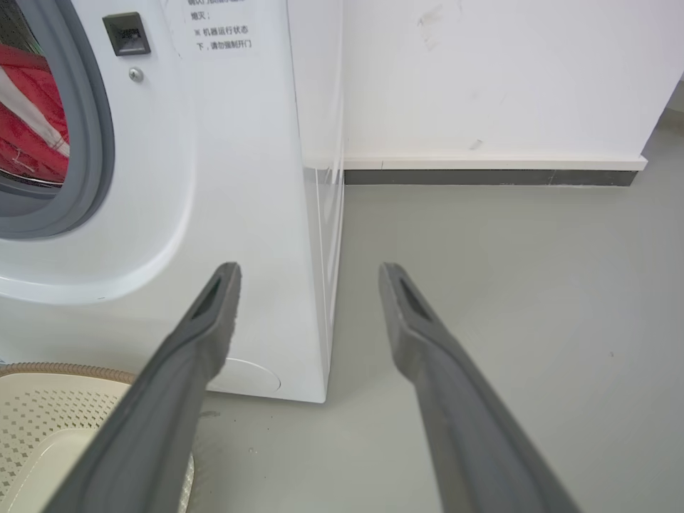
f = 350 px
| depth reading for the point at (640,370) | 55 cm |
| depth reading for the point at (42,349) | 46 cm |
| depth reading for the point at (98,66) | 20 cm |
| depth reading for the point at (529,377) | 55 cm |
| depth reading for the point at (24,281) | 36 cm |
| depth reading for the point at (385,397) | 53 cm |
